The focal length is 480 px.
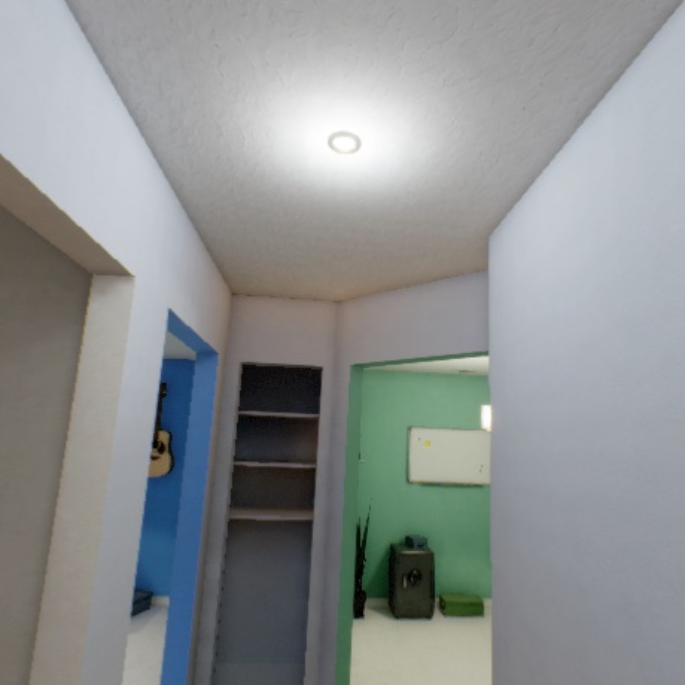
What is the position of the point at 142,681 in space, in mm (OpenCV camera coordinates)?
(-1362, 2327, 3297)

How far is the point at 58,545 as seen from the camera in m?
1.29

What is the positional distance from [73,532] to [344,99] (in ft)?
4.39

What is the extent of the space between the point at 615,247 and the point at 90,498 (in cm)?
148

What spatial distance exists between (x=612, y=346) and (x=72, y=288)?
155 cm

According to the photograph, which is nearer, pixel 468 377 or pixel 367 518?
pixel 367 518

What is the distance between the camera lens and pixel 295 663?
120 inches

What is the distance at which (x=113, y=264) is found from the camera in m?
1.36

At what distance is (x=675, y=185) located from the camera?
881 mm

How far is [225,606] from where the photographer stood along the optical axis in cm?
310

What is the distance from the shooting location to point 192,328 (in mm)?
2093

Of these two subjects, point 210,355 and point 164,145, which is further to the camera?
point 210,355

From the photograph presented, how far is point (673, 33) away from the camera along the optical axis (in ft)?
3.01

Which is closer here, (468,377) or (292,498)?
(292,498)

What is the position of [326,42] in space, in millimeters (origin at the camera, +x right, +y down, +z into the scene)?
(-31, -655, 1065)

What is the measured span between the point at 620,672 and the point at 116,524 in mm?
1319

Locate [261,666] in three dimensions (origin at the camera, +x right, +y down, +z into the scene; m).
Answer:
(-0.51, 2.08, 3.03)

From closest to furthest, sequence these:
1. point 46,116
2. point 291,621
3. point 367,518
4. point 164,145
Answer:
point 46,116, point 164,145, point 291,621, point 367,518

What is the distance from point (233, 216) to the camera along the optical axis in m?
1.91

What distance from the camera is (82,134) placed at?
1.12 meters

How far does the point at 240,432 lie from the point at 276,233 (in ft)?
5.72

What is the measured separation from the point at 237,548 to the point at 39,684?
2017 millimetres

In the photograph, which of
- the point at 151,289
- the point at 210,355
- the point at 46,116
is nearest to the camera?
the point at 46,116
